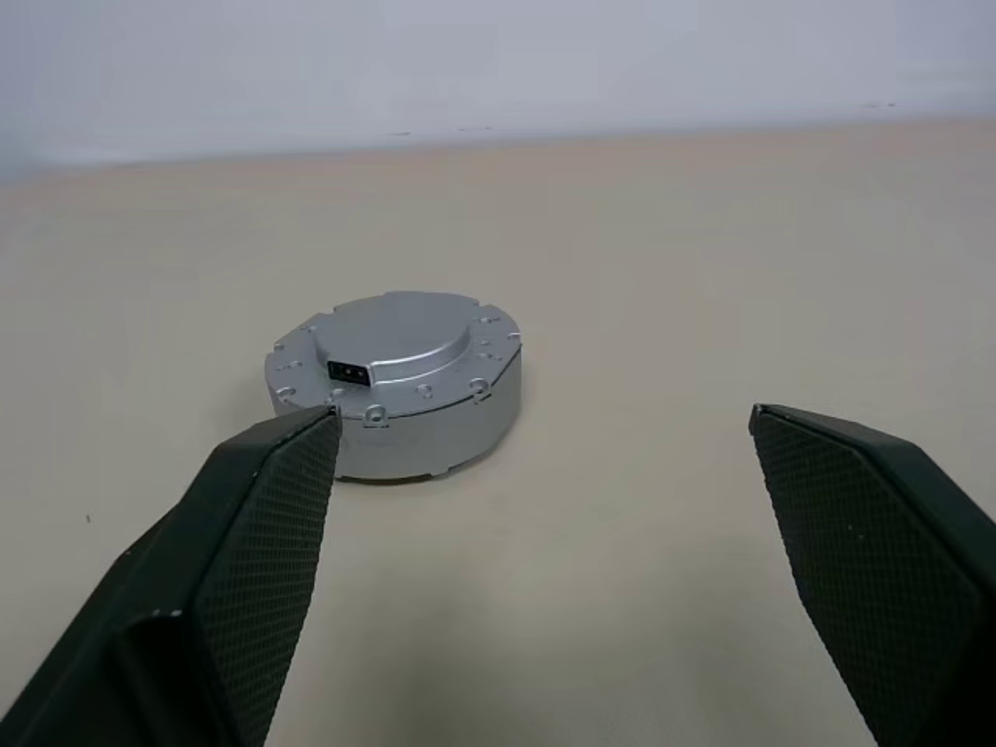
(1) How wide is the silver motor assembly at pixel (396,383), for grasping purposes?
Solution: 86 mm
